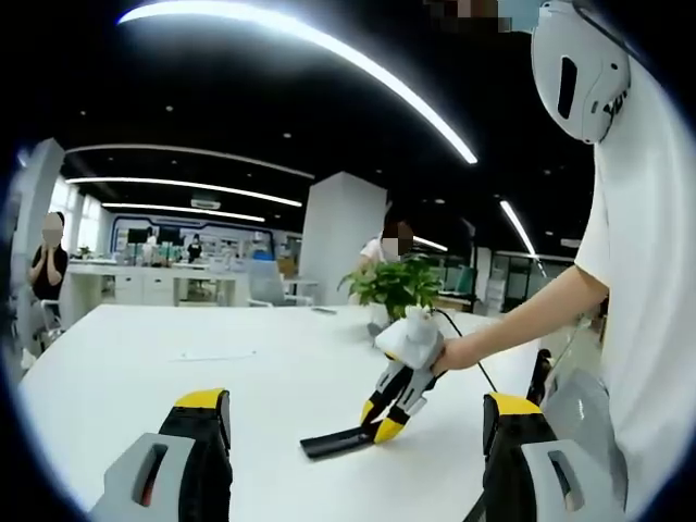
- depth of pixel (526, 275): 432cm
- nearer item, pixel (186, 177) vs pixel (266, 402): Pixel (266, 402)
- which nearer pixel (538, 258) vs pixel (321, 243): Pixel (321, 243)
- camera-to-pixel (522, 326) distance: 26cm
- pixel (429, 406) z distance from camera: 40cm
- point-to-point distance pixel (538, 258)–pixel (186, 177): 765cm
